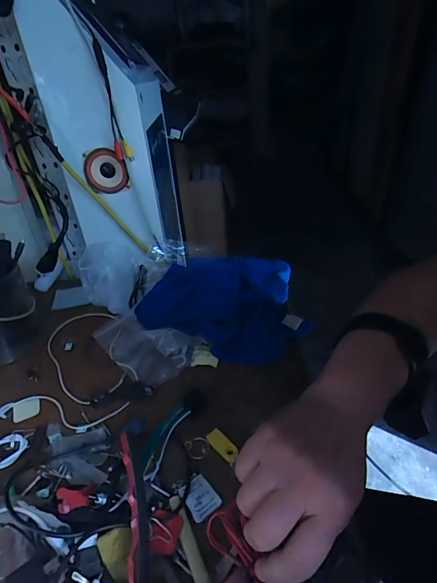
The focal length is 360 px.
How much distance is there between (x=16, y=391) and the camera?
47.6cm

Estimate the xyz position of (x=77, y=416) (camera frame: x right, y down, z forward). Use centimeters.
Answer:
(-17.1, 15.1, 43.2)

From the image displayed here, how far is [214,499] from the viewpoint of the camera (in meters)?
0.337

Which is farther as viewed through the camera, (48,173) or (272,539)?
(48,173)

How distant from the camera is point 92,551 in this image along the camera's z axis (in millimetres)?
298

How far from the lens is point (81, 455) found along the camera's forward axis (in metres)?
0.385

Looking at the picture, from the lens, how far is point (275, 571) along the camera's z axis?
20.9cm

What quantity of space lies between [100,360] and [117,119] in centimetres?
37.6

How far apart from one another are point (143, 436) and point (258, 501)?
0.210 m

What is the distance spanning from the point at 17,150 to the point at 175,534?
2.064ft

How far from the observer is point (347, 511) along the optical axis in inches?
8.27

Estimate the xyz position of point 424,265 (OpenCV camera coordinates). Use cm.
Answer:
(21.0, -2.6, 36.4)

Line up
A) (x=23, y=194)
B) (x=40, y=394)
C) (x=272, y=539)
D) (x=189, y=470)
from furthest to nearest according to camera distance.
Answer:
1. (x=23, y=194)
2. (x=40, y=394)
3. (x=189, y=470)
4. (x=272, y=539)

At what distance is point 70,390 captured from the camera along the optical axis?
0.472m

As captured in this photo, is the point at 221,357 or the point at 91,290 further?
the point at 91,290

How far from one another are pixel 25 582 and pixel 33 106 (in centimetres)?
59.2

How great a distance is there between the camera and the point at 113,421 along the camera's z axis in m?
0.419

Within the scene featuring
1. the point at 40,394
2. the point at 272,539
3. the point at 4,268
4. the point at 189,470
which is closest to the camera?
the point at 272,539

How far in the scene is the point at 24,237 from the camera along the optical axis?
2.266 ft

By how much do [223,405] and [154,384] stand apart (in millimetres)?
99

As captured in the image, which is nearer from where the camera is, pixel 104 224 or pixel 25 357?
pixel 25 357

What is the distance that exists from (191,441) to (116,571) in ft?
0.428

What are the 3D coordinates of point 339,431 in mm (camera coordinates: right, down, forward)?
(84, 97, 247)
